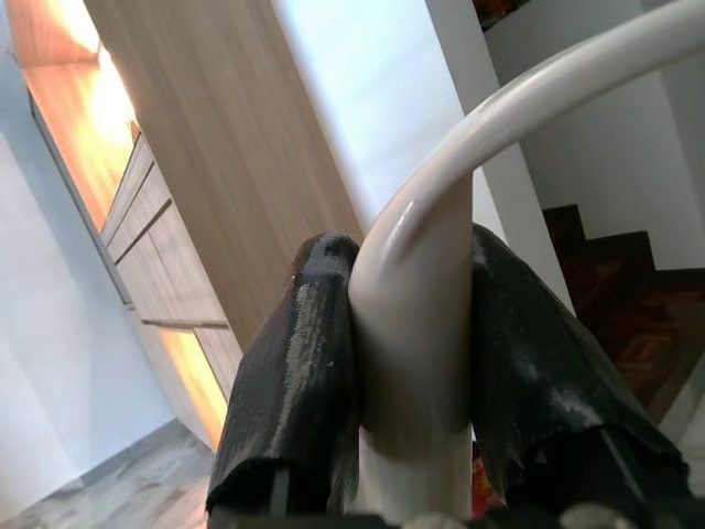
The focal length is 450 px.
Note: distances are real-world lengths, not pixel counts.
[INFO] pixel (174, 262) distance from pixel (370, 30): 73.0 cm.
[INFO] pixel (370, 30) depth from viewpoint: 93.4 cm.
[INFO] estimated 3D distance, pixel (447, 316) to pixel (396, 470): 3.2 cm.
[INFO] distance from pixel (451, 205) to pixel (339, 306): 2.1 cm.
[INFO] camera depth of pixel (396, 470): 7.8 cm.
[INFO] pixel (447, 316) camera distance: 6.6 cm.
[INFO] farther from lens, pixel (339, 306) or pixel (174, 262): Pixel (174, 262).
